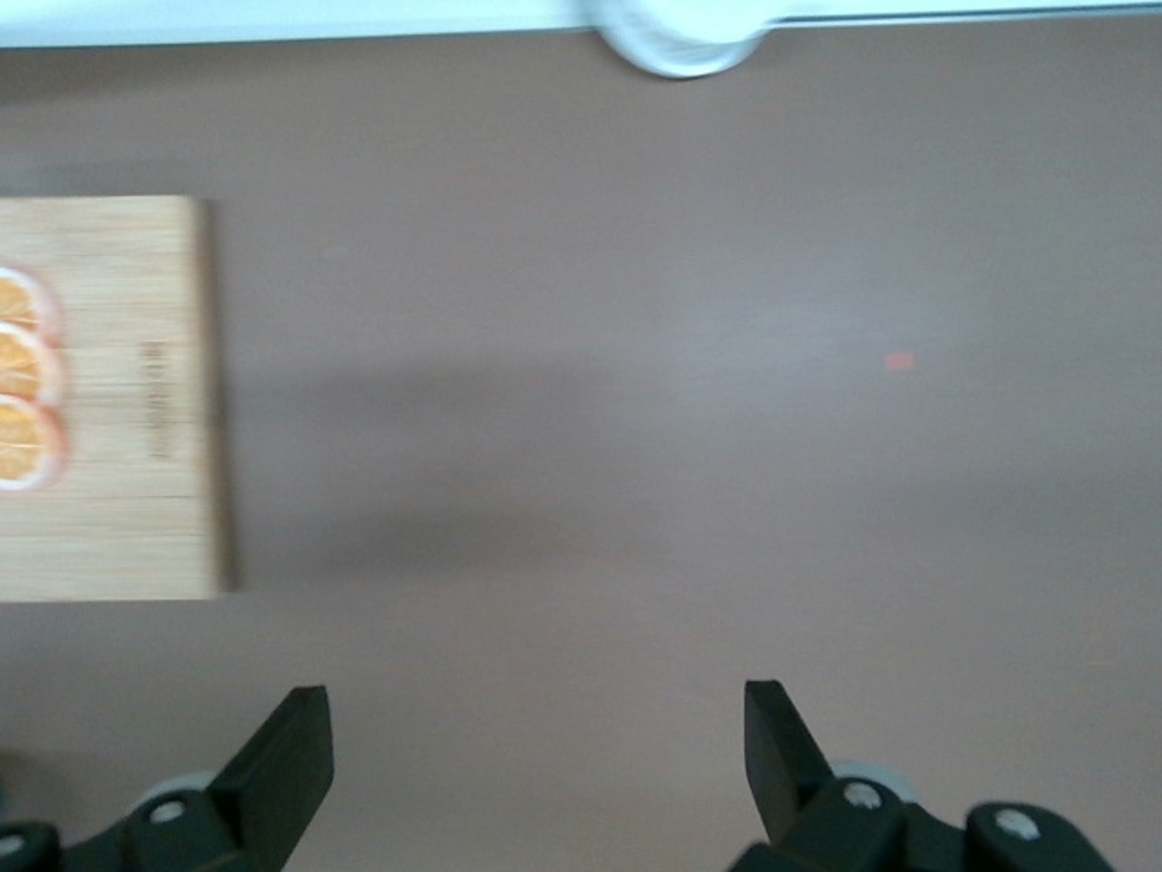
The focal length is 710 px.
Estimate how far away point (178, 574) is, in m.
0.41
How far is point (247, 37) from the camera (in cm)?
40.5
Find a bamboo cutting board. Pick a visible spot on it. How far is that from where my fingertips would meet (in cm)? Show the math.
Where the fingertips would meet: pixel (539, 694), depth: about 16.4 cm
Bamboo cutting board: pixel (128, 525), depth: about 41.1 cm
Ahead = object depth - fingertip depth = 41.1 - 16.4 = 24.7 cm
Right of the fingertips: about -25.9 cm
Down from the fingertips: about -0.8 cm
Straight-line distance = sqrt(ahead^2 + right^2 + down^2) = sqrt(24.7^2 + (-25.9)^2 + (-0.8)^2) = 35.8 cm
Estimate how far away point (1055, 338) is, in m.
0.41
